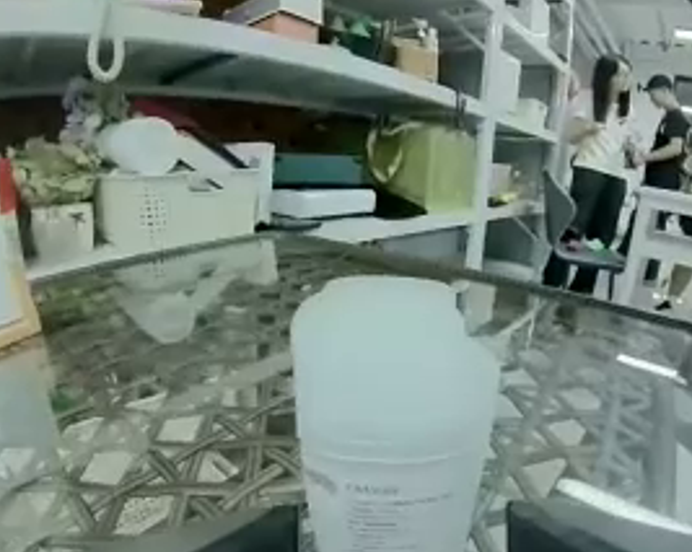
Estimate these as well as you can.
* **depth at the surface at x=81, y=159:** 68 centimeters
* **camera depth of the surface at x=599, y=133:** 185 centimeters
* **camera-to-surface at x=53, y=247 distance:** 63 centimeters
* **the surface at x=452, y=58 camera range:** 156 centimeters
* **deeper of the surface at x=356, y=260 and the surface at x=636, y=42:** The surface at x=636, y=42
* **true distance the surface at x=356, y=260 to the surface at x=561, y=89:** 223 centimeters
